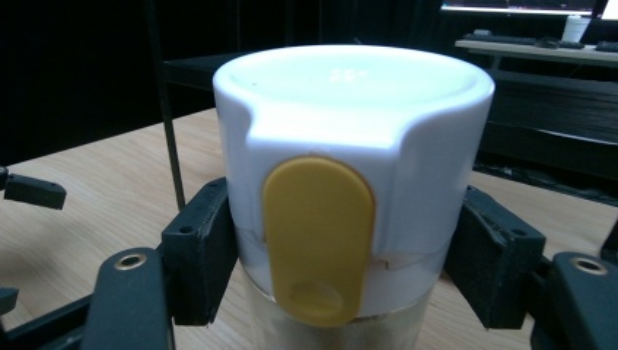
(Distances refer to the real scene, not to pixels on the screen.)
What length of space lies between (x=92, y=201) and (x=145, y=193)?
0.04 meters

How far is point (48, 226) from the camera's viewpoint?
0.23 m

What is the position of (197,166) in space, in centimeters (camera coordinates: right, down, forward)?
(-10.4, -0.7, 29.8)

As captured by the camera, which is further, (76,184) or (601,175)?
(76,184)

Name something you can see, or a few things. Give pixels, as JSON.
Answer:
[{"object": "clear jar", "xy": [350, 146]}]

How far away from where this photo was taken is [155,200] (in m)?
0.26

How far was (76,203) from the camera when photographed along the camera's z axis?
25.5cm

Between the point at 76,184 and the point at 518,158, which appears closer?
the point at 518,158

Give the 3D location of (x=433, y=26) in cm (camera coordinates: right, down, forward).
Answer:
(65.3, -77.2, 164.5)

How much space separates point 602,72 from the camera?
1133mm

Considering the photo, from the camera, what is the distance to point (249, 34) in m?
1.44

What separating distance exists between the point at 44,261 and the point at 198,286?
0.643ft

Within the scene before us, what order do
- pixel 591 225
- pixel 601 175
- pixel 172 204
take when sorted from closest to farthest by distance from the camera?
pixel 601 175
pixel 591 225
pixel 172 204

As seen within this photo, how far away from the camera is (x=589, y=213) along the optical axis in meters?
0.21

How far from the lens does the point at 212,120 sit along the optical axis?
41.3 centimetres

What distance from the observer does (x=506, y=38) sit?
125.2 cm

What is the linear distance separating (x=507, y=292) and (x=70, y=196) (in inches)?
12.29

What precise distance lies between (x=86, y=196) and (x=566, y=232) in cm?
35.4
